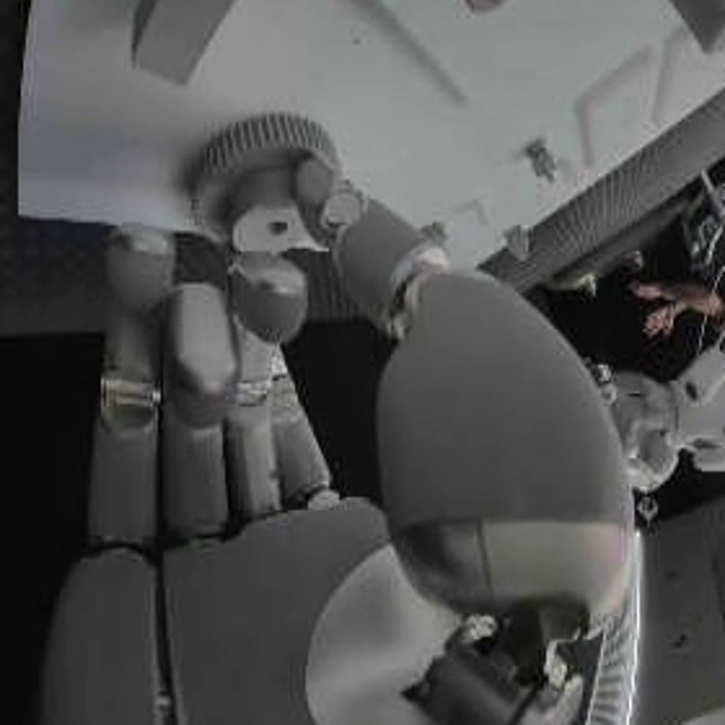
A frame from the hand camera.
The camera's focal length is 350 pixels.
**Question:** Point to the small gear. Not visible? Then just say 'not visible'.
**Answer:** x=260, y=154

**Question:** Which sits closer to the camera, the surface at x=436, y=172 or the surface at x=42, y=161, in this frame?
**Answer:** surface at x=42, y=161

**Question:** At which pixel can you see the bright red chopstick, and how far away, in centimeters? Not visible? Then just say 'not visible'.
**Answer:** not visible

